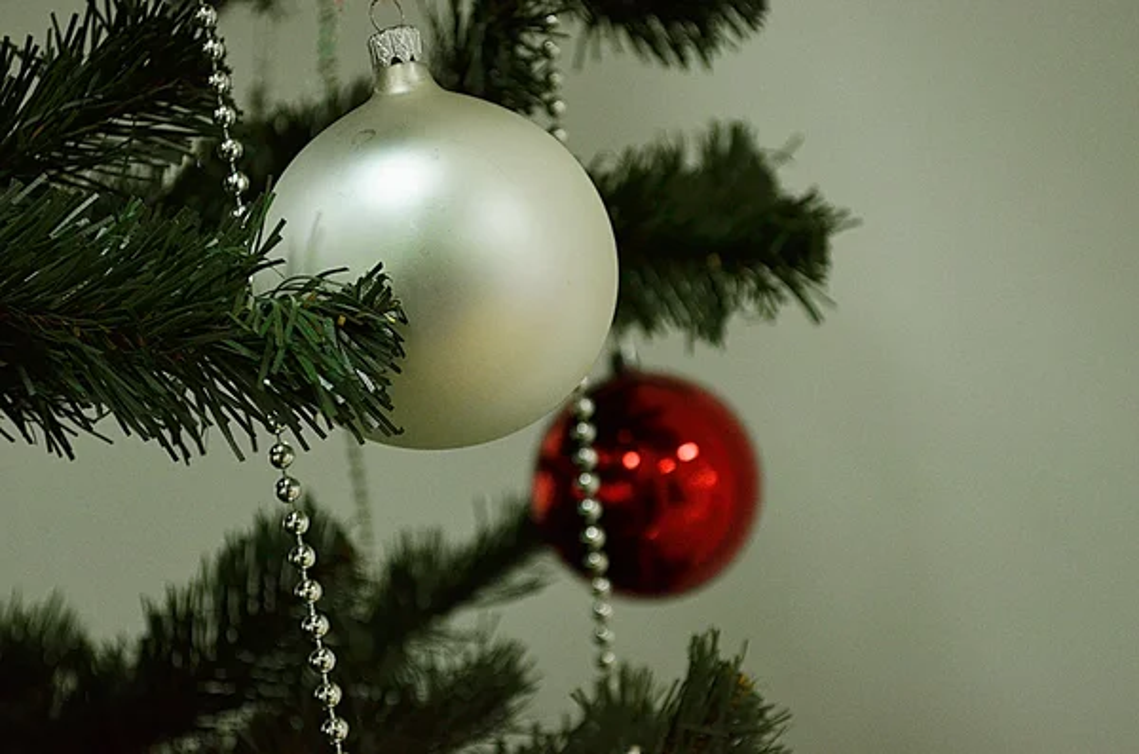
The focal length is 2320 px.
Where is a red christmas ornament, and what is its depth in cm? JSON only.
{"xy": [653, 485], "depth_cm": 63.2}
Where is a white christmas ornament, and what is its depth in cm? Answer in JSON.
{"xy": [458, 247], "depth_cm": 43.6}
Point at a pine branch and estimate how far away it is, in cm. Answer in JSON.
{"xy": [712, 236], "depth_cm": 58.7}
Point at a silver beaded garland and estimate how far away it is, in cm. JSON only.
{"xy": [593, 527], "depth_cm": 62.3}
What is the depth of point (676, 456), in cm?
63.4
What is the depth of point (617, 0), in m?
0.558
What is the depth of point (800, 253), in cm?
59.3
